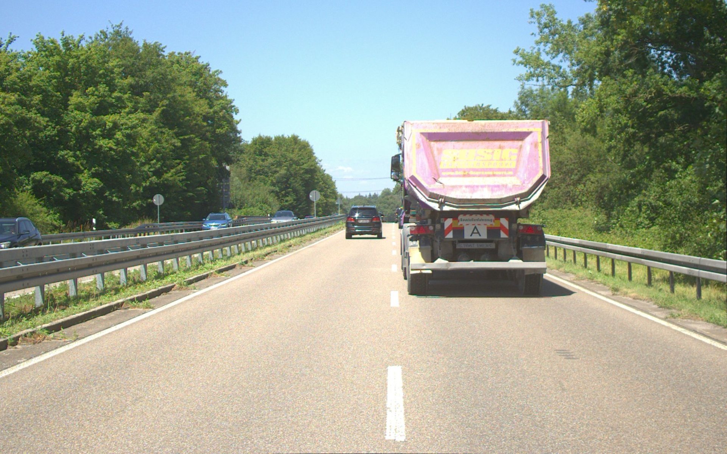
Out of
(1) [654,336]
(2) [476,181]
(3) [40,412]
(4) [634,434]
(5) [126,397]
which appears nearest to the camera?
(4) [634,434]

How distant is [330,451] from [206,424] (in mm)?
1378

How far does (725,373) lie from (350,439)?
4975mm

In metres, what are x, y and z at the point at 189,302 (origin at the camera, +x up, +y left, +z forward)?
(-1.35, 2.91, 22.03)

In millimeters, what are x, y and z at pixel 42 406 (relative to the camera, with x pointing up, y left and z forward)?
(-1440, 2502, 10188)

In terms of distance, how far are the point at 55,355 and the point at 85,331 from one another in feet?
8.65

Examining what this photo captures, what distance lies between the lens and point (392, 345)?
49.0ft

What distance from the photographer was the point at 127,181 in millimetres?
76430

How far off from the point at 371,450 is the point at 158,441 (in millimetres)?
1470

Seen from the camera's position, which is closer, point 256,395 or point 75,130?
point 256,395

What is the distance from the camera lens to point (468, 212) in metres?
21.3

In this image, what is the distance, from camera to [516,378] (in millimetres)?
11975

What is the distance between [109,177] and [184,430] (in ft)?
231

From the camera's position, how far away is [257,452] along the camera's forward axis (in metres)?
8.26

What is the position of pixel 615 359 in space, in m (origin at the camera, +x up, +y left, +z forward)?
(-1.43, -2.66, 13.59)

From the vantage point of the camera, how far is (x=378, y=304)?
2126cm

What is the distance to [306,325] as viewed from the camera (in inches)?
695

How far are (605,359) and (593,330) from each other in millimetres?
3413

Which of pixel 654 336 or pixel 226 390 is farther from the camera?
pixel 654 336

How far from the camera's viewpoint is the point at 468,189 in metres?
21.1

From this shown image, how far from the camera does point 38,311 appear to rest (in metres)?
18.1

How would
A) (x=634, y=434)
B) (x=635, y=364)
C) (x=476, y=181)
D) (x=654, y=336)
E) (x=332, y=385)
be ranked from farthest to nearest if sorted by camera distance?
(x=476, y=181) > (x=654, y=336) > (x=635, y=364) > (x=332, y=385) > (x=634, y=434)

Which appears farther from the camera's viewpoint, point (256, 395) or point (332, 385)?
point (332, 385)
